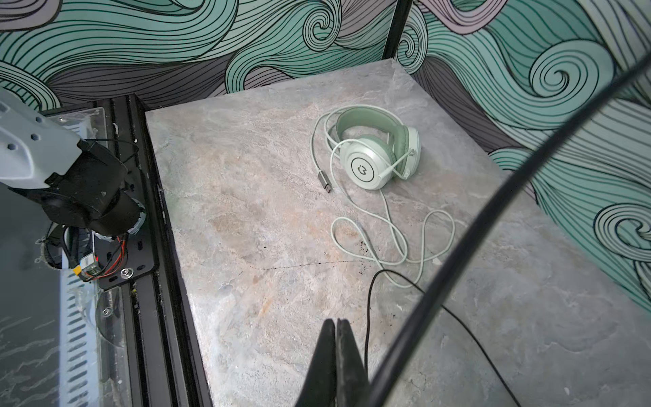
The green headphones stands 4.8 in high.
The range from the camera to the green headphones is 16.5 in.
